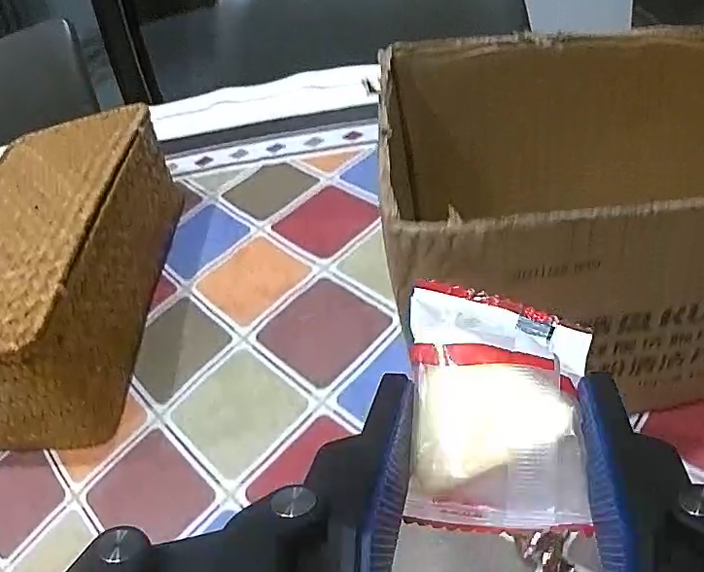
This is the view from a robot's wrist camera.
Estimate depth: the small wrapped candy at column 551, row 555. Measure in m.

0.236m

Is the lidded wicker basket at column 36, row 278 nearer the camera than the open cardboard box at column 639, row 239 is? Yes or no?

No

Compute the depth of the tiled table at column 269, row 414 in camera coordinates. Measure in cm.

33.8cm

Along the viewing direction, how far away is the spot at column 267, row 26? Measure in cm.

64.8cm

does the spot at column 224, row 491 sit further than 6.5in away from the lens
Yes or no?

Yes

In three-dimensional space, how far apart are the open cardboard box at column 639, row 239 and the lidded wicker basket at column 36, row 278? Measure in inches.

12.5in

